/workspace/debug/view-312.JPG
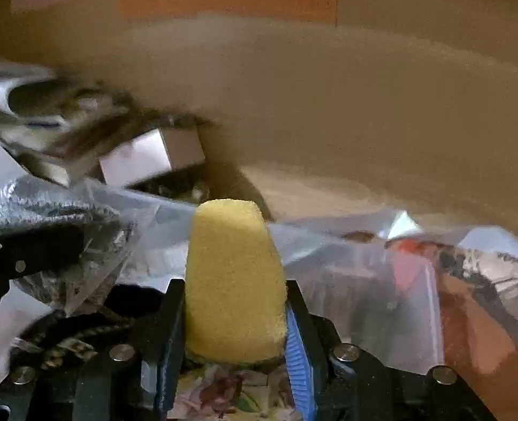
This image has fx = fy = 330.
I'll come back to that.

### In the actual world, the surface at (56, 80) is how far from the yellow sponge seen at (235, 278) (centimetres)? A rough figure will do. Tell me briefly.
That's roughly 28 cm.

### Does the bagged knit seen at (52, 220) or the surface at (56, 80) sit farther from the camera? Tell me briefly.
Probably the surface at (56, 80).

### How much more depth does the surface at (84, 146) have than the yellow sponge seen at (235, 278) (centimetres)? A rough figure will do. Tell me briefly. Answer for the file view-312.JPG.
Around 14 cm deeper.

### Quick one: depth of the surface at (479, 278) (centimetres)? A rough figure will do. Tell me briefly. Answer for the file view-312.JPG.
Maybe 29 cm.

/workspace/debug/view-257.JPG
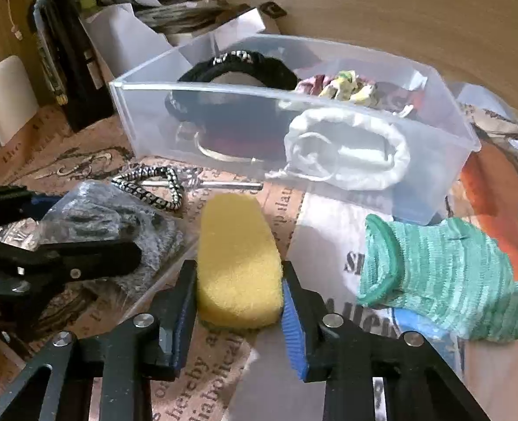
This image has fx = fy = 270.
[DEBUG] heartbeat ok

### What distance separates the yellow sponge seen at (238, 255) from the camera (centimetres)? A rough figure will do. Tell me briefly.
That's 11 cm.

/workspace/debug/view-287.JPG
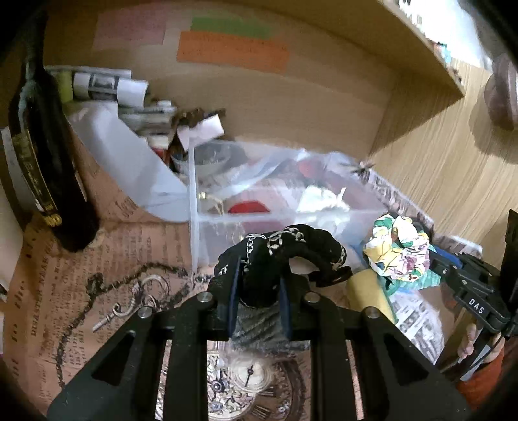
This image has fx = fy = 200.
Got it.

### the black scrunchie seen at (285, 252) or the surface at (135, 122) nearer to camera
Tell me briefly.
The nearer one is the black scrunchie seen at (285, 252).

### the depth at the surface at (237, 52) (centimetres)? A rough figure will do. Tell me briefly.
27 cm from the camera.

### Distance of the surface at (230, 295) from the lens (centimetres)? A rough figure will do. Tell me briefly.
That's 8 cm.

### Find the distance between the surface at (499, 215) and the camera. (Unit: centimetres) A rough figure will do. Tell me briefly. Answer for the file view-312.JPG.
Close to 26 cm.

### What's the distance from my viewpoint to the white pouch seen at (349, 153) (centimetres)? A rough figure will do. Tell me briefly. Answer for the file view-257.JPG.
It's about 15 cm away.

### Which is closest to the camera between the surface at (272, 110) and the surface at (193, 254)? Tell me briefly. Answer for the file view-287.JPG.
The surface at (193, 254), it seems.

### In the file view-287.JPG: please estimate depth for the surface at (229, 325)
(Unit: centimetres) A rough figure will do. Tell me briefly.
Depth: 7 cm.

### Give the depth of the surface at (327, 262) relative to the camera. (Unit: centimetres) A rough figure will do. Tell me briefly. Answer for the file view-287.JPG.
About 13 cm.

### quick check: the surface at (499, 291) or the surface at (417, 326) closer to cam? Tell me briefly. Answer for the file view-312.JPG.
The surface at (417, 326), by the look of it.

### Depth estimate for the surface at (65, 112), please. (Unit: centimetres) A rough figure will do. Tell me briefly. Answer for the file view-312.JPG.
25 cm, roughly.

